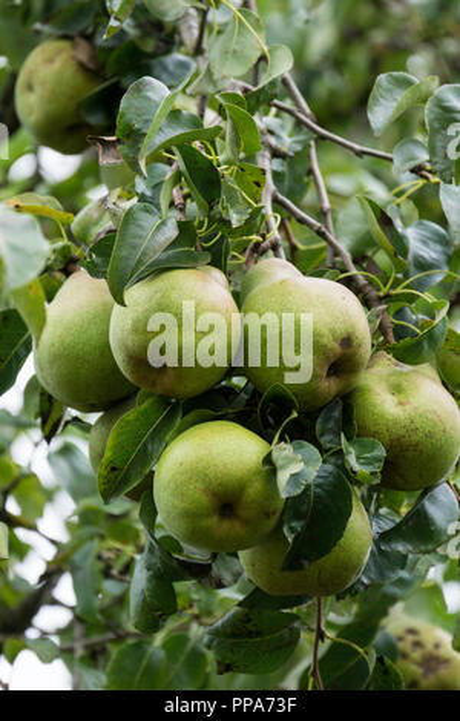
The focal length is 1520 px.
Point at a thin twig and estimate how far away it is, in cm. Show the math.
Position in the image: (345, 260)
Opposite edges: (276, 189), (393, 342)
Span in pixels = sqrt((393 - 276)**2 + (342 - 189)**2) = 193 px
Real span ~ 11.4 cm
Distance from the camera = focal length * real span / span in pixels = 1520 * 11.4 / 193 = 89.8 cm
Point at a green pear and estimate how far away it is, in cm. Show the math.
Position in the image: (325, 335)
Opposite edges: (256, 266), (345, 391)
Span in pixels = sqrt((345 - 256)**2 + (391 - 266)**2) = 153 px
Real span ~ 8.2 cm
Distance from the camera = focal length * real span / span in pixels = 1520 * 8.2 / 153 = 81.5 cm
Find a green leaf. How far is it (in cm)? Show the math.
Position in the image: (316, 517)
Opposite edges: (292, 569), (338, 468)
Span in pixels = sqrt((338 - 292)**2 + (569 - 468)**2) = 111 px
Real span ~ 5.8 cm
Distance from the camera = focal length * real span / span in pixels = 1520 * 5.8 / 111 = 79.4 cm
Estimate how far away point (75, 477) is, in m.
1.331
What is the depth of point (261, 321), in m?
0.806
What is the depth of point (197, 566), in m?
0.927
